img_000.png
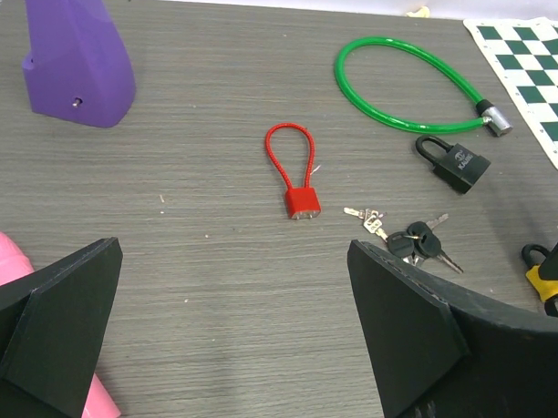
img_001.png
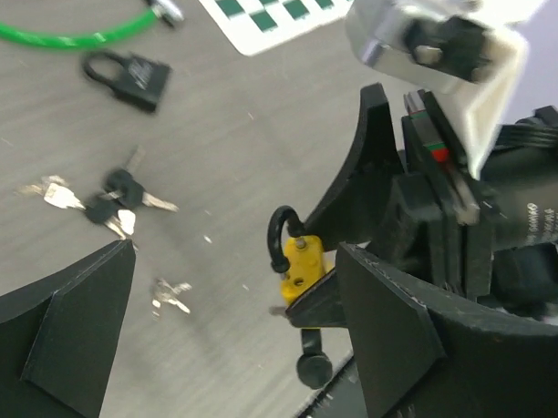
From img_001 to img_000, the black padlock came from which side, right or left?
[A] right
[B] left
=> B
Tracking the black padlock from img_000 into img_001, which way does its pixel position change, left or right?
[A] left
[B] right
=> A
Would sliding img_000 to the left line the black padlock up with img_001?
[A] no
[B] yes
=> B
